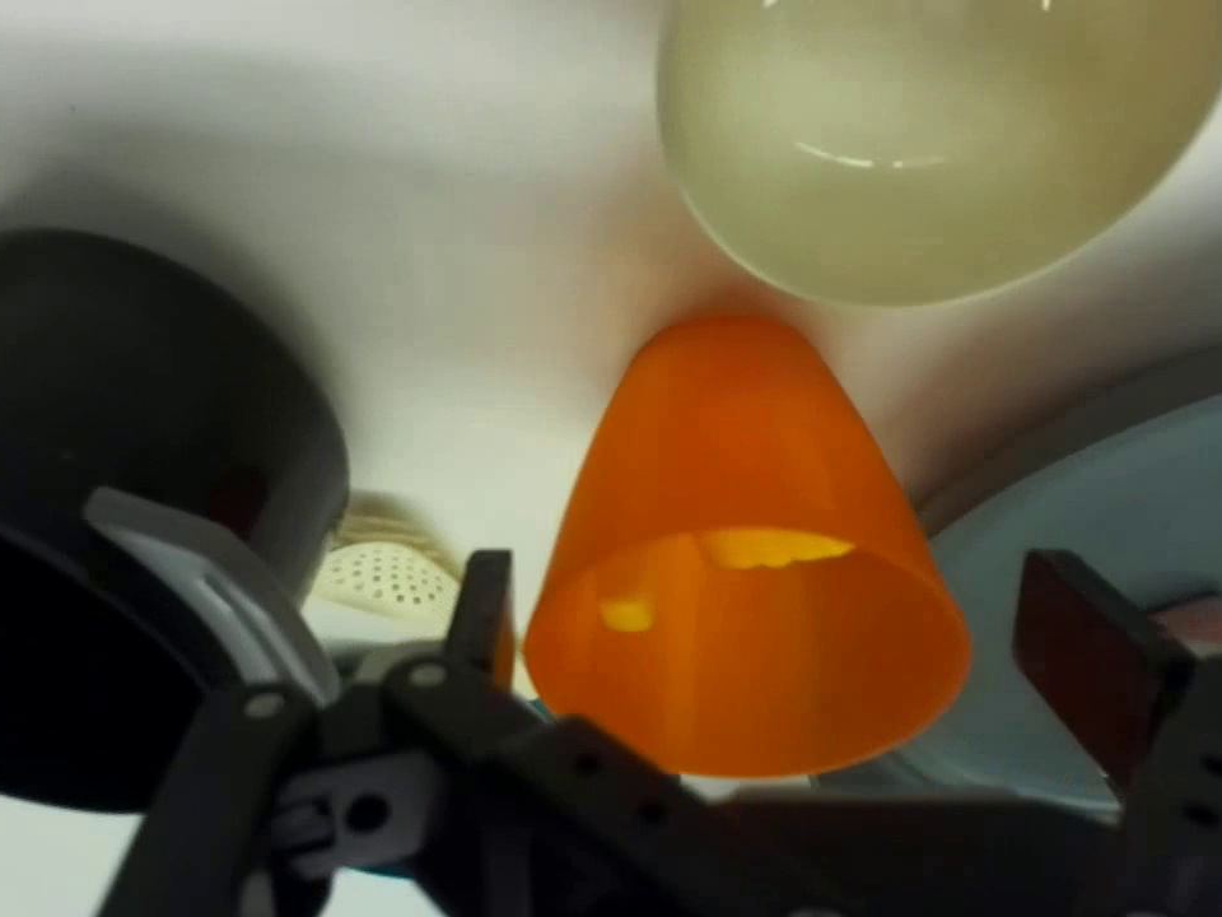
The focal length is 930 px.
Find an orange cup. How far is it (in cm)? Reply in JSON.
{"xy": [735, 483], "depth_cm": 16.1}
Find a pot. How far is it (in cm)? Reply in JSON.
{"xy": [79, 368], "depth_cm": 16.9}
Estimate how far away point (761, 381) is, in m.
0.186
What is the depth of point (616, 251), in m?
0.203
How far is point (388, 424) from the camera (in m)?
0.243
